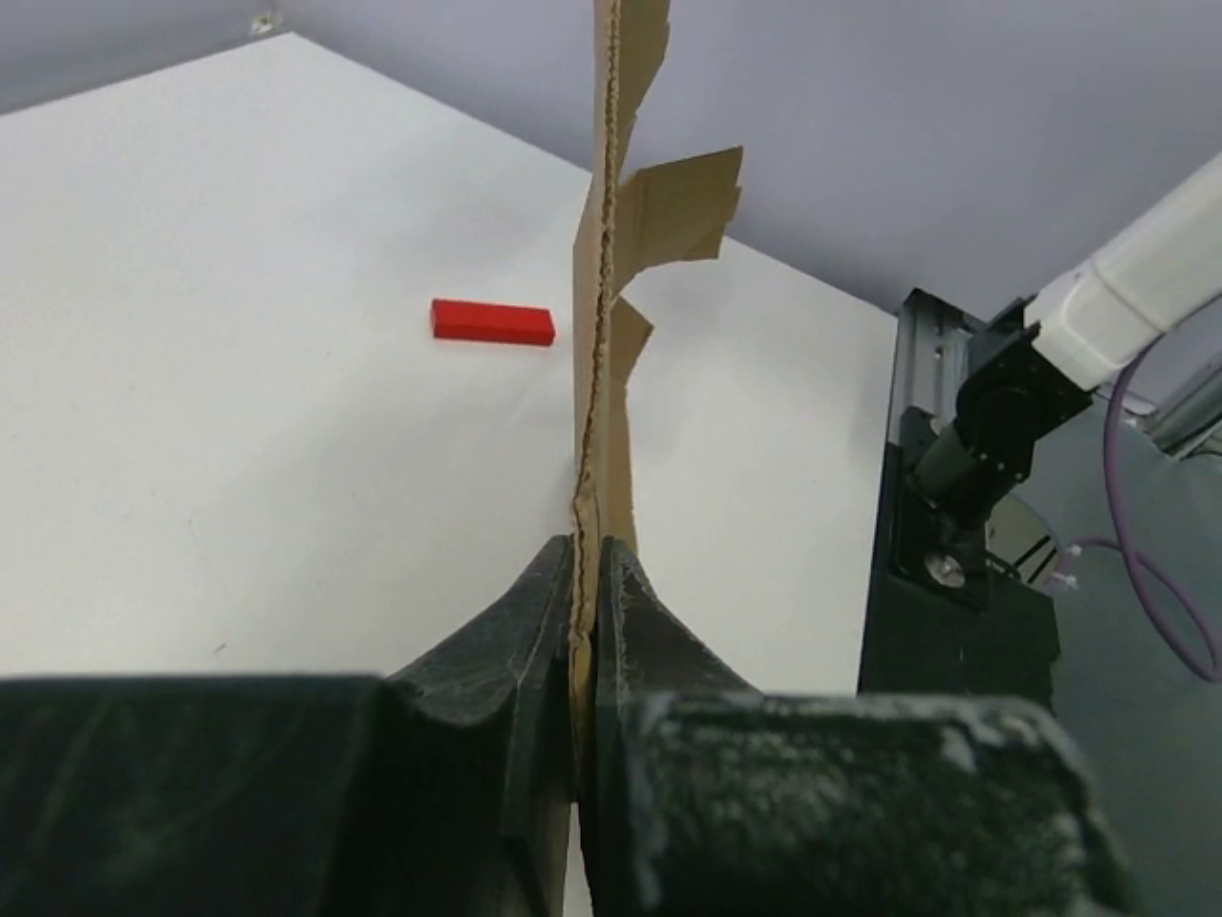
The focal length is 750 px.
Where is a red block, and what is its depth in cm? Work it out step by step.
Pixel: (461, 319)
Endpoints: (433, 317), (554, 328)
Apparent size = sqrt((554 - 433)^2 + (328 - 317)^2) = 121 px
Actual size: about 8.6 cm
Distance = focal length * actual size / apparent size = 750 * 8.6 / 121 = 53.3 cm
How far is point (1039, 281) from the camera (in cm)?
72.3
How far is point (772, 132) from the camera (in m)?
0.72
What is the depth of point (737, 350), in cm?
62.3
